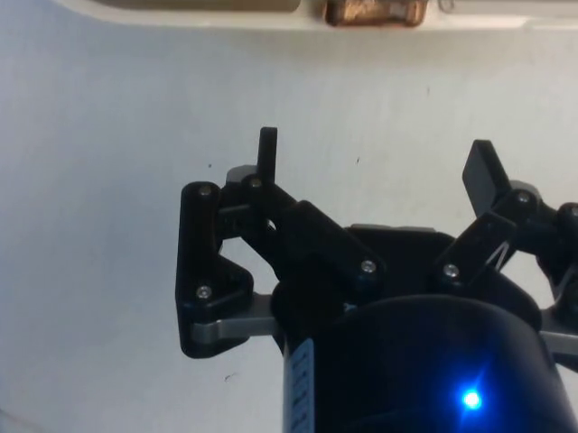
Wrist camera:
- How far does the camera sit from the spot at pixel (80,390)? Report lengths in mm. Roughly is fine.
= 549
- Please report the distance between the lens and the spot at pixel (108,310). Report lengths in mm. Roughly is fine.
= 507
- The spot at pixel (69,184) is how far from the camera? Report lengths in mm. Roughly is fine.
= 453
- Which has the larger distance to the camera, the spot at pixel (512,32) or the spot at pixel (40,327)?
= spot at pixel (40,327)
